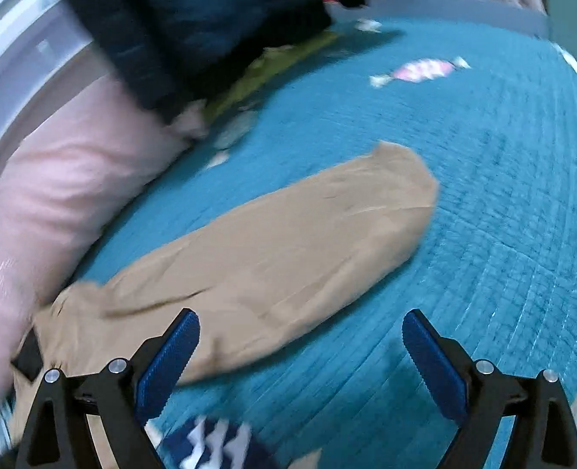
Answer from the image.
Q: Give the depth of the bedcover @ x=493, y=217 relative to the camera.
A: 172 millimeters, roughly.
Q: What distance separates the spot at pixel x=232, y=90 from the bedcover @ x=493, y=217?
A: Just about 488 millimeters.
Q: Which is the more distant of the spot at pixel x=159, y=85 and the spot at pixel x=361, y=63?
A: The spot at pixel x=361, y=63 is more distant.
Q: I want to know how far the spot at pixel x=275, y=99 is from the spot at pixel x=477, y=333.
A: ~465 millimeters
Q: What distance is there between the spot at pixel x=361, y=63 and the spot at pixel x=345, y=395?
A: Estimated: 523 millimeters.
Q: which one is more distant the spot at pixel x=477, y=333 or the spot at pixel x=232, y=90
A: Looks like the spot at pixel x=232, y=90.
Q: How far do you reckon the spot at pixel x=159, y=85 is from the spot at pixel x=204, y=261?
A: It's about 211 millimeters.
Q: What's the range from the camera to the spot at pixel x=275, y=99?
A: About 442 millimeters.
